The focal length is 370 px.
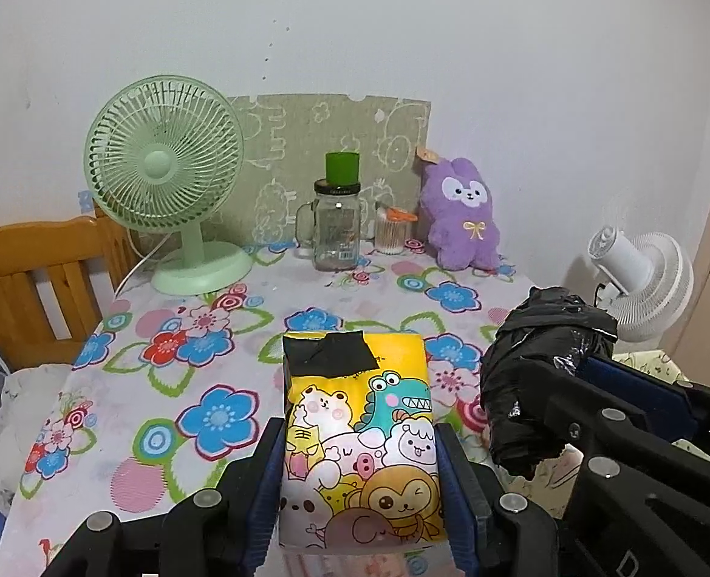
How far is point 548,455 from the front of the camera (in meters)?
0.110

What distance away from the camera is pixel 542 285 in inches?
34.40

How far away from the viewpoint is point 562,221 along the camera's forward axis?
79.3 cm

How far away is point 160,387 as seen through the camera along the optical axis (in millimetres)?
352

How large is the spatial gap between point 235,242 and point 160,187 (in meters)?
0.293

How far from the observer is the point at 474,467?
87 millimetres

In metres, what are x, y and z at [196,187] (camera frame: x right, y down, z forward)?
(-0.198, -0.132, 0.432)

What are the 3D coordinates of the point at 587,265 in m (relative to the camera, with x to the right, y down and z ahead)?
(0.622, -0.079, 0.866)

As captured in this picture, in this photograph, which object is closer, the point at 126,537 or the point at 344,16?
the point at 126,537

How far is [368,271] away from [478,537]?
1.810 feet

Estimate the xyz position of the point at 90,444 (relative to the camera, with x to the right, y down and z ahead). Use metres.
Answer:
(-0.260, 0.143, 0.274)

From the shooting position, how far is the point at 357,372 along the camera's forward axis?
0.116m

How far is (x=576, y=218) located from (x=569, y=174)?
121 mm

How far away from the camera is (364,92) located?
1.984 feet

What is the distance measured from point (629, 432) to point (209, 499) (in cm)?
9.9

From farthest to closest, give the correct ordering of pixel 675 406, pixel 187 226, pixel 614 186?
pixel 614 186, pixel 187 226, pixel 675 406

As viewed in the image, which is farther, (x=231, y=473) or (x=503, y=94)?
(x=503, y=94)

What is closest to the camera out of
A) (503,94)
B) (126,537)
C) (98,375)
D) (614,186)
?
(126,537)

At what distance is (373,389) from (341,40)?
64.3 centimetres

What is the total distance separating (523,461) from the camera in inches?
4.47

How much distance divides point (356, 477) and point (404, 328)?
1.245ft

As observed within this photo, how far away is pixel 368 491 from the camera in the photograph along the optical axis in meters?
0.090

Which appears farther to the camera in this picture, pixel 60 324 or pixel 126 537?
pixel 60 324
